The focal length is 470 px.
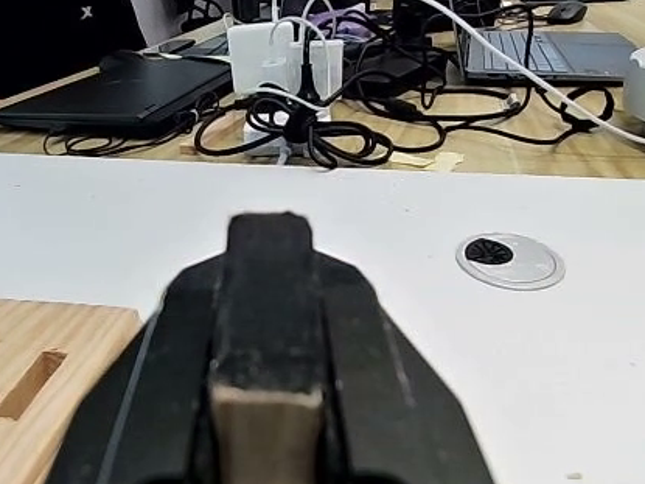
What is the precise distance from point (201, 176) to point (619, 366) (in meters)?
0.270

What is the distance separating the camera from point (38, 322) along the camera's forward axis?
18.5 cm

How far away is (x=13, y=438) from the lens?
142 mm

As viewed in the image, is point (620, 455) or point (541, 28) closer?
point (620, 455)

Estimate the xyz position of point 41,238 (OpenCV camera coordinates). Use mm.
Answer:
(-177, -2, 281)

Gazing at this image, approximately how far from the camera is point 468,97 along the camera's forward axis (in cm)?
53.0

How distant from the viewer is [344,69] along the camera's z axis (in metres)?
0.570

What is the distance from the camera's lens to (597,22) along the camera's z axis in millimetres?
779

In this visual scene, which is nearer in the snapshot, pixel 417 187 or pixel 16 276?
pixel 16 276

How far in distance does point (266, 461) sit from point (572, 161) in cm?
39.7

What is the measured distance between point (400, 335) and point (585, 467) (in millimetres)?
128

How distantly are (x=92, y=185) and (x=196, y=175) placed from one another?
78 mm

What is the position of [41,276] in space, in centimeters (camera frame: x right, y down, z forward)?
(-15.8, 1.9, 25.0)

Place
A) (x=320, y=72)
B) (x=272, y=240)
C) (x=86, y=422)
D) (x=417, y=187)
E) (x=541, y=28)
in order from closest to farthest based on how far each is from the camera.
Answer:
1. (x=86, y=422)
2. (x=272, y=240)
3. (x=417, y=187)
4. (x=320, y=72)
5. (x=541, y=28)

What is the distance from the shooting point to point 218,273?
77mm

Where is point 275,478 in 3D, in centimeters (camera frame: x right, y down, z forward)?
(-0.7, 3.2, 6.5)

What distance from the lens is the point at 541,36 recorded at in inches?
28.12

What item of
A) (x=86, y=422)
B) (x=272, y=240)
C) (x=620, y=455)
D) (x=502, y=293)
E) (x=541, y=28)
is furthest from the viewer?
(x=541, y=28)

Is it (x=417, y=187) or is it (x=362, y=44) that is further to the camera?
(x=362, y=44)

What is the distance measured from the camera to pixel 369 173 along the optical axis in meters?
0.333

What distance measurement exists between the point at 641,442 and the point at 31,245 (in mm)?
309

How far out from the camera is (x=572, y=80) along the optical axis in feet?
1.761

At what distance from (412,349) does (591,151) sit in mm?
404
